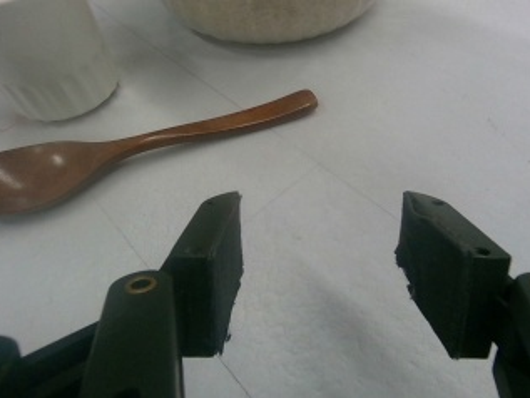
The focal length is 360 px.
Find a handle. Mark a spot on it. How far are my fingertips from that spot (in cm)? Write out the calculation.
Where the fingertips would meet: at (317, 221), depth ≈ 11.2 cm
Handle: at (293, 106), depth ≈ 20.2 cm
Forward = object depth - fingertip depth = 20.2 - 11.2 = 9.0 cm
Right of the fingertips ≈ -0.6 cm
Down from the fingertips ≈ -5.9 cm
Straight-line distance = √(forward² + right² + down²) = √(9.0² + (-0.6)² + (-5.9)²) = 10.8 cm
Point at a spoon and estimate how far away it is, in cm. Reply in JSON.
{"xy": [17, 179], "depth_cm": 17.1}
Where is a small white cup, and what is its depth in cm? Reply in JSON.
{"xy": [32, 42], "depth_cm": 17.0}
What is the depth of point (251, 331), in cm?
13.7
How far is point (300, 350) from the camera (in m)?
0.132
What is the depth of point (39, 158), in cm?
17.6
